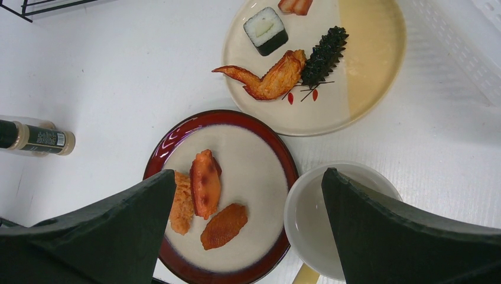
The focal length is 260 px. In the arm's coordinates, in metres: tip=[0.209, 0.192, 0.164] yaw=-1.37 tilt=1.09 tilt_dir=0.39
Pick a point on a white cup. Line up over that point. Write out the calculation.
White cup: pixel (307, 219)
Spot straight below the gripper: (292, 181)
Gap right in the picture ≈ 0.023 m
Gap up in the picture ≈ -0.032 m
Picture right, in the arm's axes = (cos(yaw), sin(yaw)) = (cos(-1.37), sin(-1.37)) = (0.199, -0.980)
Picture up, in the arm's axes = (-sin(yaw), cos(yaw)) = (0.980, 0.199)
Move = gap right · picture right + gap up · picture up = 0.023 · (0.199, -0.980) + (-0.032) · (0.980, 0.199) = (-0.027, -0.029) m
New position = tip + move = (0.209, 0.192) + (-0.027, -0.029) = (0.182, 0.163) m
Distance to move = √((-0.027)² + (-0.029)²) = 0.040 m
Lined up before moving (within 0.02 m)? 0.040 ≥ 0.02, so no
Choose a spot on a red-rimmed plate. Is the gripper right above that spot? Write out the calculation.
Red-rimmed plate: pixel (177, 139)
Spot straight below the gripper: (292, 181)
Gap right in the picture ≈ -0.146 m
Gap up in the picture ≈ 0.054 m
Picture right, in the arm's axes = (cos(yaw), sin(yaw)) = (cos(-1.37), sin(-1.37)) = (0.199, -0.980)
Picture up, in the arm's axes = (-sin(yaw), cos(yaw)) = (0.980, 0.199)
Move = gap right · picture right + gap up · picture up = -0.146 · (0.199, -0.980) + 0.054 · (0.980, 0.199) = (0.024, 0.154) m
New position = tip + move = (0.209, 0.192) + (0.024, 0.154) = (0.233, 0.346) m
Distance to move = √(0.024² + 0.154²) = 0.156 m
Lined up (within 0.02 m)? 0.156 ≥ 0.02, so no
